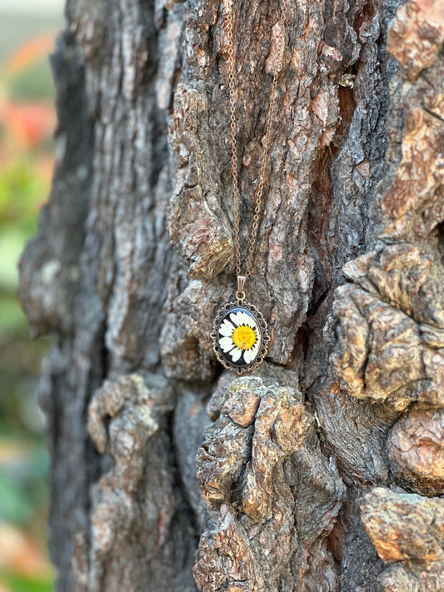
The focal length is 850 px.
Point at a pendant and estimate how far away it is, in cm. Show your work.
Location: (240, 334)
Edge pixels: (238, 277), (241, 373)
Apparent span = √((241 - 238)² + (373 - 277)²) = 96 px
Real span ≈ 4.5 cm
Depth = focal length × real span / apparent span = 850 × 4.5 / 96 = 39.8 cm
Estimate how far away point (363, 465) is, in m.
0.375
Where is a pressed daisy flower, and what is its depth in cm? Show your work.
Location: (240, 336)
Edge pixels: (235, 310), (245, 363)
Apparent span = √((245 - 235)² + (363 - 310)²) = 54 px
Real span ≈ 2.5 cm
Depth = focal length × real span / apparent span = 850 × 2.5 / 54 = 39.4 cm
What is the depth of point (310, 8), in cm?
38.0
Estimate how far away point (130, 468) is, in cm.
43.6
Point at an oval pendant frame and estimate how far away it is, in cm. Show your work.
Location: (261, 329)
Edge pixels: (236, 302), (244, 371)
Apparent span = √((244 - 236)² + (371 - 302)²) = 69 px
Real span ≈ 3.3 cm
Depth = focal length × real span / apparent span = 850 × 3.3 / 69 = 40.7 cm
